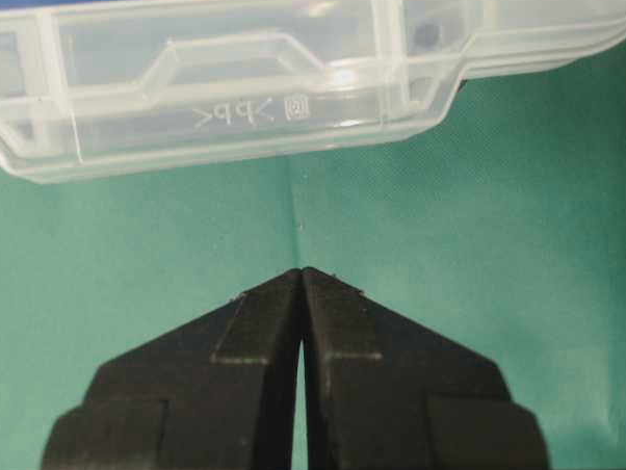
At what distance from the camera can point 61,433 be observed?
0.072m

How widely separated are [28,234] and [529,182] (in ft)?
0.711

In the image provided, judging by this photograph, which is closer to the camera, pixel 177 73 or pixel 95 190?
pixel 177 73

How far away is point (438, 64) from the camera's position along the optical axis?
0.148 m

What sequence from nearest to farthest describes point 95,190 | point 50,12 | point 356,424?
point 356,424 < point 50,12 < point 95,190

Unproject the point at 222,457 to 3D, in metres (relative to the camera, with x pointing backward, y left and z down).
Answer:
(-0.069, 0.009, 0.023)

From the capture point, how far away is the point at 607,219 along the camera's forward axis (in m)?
0.315

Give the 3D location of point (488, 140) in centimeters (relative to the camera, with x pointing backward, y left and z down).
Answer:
(-30.0, -7.7, -4.2)

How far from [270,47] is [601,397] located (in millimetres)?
269

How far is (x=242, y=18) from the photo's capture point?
5.32 inches

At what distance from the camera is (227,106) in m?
0.143

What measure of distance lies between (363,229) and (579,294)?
110 millimetres

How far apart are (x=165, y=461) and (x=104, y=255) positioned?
22.2 centimetres

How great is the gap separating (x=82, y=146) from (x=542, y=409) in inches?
10.44

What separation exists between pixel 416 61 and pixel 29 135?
0.082 meters

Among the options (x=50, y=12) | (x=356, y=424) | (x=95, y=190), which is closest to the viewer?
(x=356, y=424)

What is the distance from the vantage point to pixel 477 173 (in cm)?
30.1

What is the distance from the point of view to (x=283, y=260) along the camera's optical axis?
11.53 inches

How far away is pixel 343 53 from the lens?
0.143m

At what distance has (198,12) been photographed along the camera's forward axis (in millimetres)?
133

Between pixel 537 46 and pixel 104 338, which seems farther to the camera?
pixel 104 338

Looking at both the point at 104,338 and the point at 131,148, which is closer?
the point at 131,148

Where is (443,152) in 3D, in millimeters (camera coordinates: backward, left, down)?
(-297, -57, -36)
